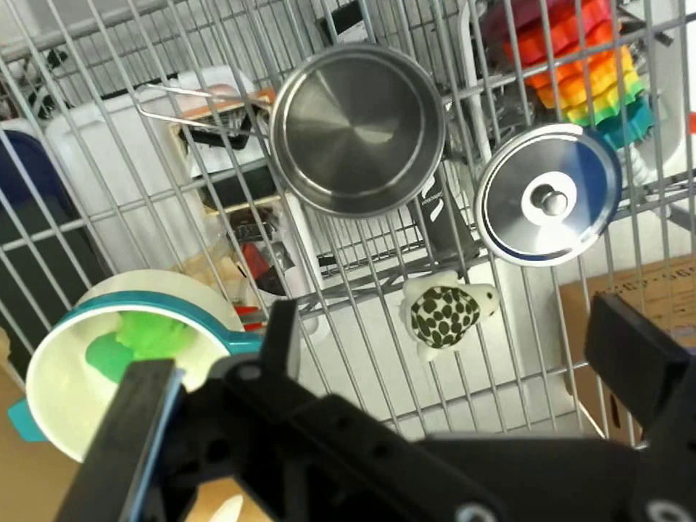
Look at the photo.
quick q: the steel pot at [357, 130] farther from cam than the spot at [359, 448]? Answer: yep
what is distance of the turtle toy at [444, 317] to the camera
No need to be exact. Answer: It's about 36 centimeters away.
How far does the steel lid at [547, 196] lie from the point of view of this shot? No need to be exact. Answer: Somewhere near 35 centimeters.
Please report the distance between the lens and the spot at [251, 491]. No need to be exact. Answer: Roughly 11 centimeters from the viewpoint.
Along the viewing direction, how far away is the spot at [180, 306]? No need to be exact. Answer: That's 30 centimeters.
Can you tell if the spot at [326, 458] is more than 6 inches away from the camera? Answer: nope
